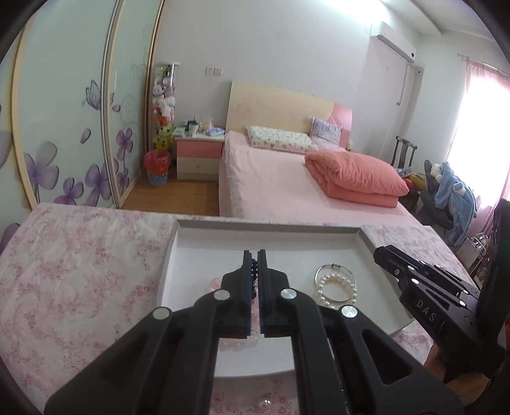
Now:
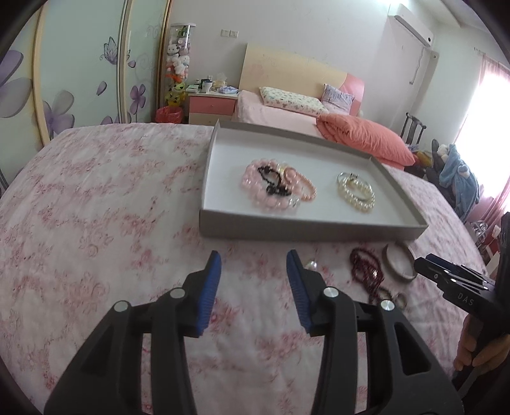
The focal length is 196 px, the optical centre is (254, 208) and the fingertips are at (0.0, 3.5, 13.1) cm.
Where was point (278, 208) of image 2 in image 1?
[238, 344]
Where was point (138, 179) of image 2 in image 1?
[101, 300]
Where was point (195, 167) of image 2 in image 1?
[153, 288]
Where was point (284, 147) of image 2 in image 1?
[256, 240]
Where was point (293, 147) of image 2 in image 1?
[263, 240]
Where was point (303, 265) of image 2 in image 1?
[258, 403]
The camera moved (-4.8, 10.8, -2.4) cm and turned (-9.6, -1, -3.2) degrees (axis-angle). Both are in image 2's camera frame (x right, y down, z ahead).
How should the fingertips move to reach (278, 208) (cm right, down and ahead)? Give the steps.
Match in image 1: (238, 344)
Lens distortion: too large to triangulate
Estimated depth ≈ 21.7 cm
Right of the camera = (x - centre x) * depth / focal length = (278 - 254) * 21.7 / 196 = 2.7 cm
Down from the camera = (y - centre y) * depth / focal length = (208 - 208) * 21.7 / 196 = 0.0 cm
Offset = (right, down, depth) - fingertips = (2.7, 0.0, 21.7) - (0.0, 3.5, 13.1) = (2.7, -3.5, 8.6) cm
Between the fingers? no
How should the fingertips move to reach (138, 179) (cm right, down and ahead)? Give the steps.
Match in image 1: (101, 300)
Lens distortion: too large to triangulate
Estimated depth ≈ 20.9 cm
Right of the camera ≈ -14.2 cm
Down from the camera ≈ -3.5 cm
Offset = (right, down, depth) - fingertips = (-14.2, -3.5, 20.9) - (0.0, 3.5, 13.1) = (-14.2, -7.0, 7.8) cm
Between the fingers? no
